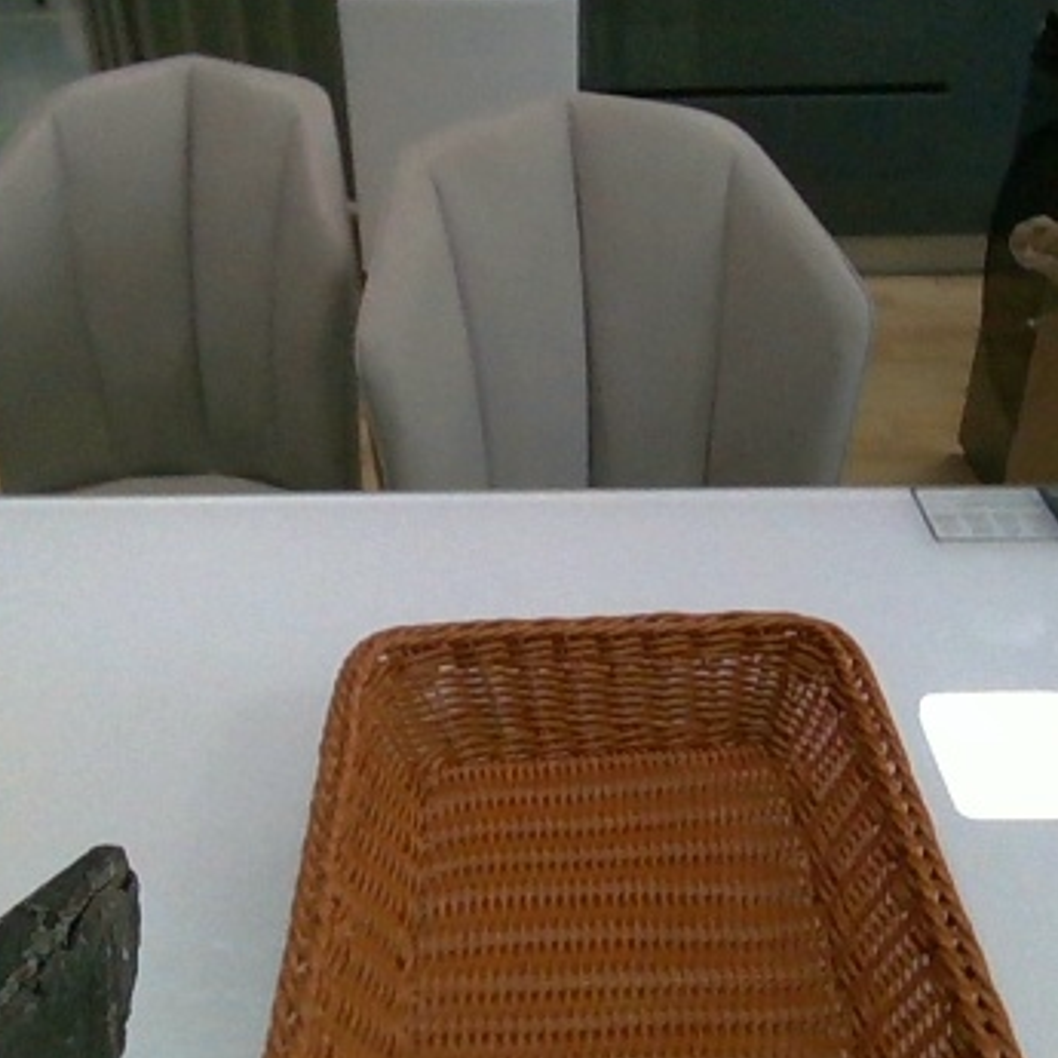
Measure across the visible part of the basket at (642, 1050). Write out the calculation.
Physical span ~ 24.4 cm
Opposite edges: (283, 973), (985, 973)
Span in the image = 985 - 283 = 702 px
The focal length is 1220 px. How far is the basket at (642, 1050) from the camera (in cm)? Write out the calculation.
Depth = focal length * physical span / span in the image = 1220 * 24.4 / 702 = 42.4 cm
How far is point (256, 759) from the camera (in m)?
0.62
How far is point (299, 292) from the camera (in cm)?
129.4
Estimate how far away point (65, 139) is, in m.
1.33
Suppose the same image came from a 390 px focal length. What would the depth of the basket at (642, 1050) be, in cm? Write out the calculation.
Depth = focal length * physical span / span in the image = 390 * 24.4 / 702 = 13.6 cm
